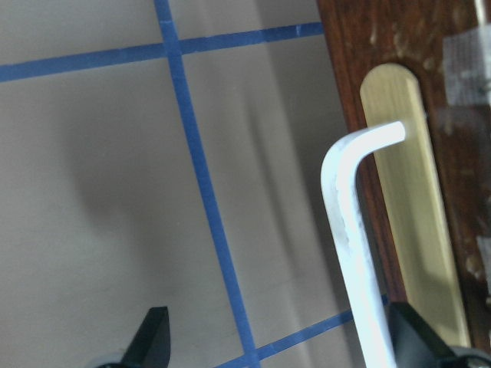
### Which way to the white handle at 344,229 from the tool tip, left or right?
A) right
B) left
A) right

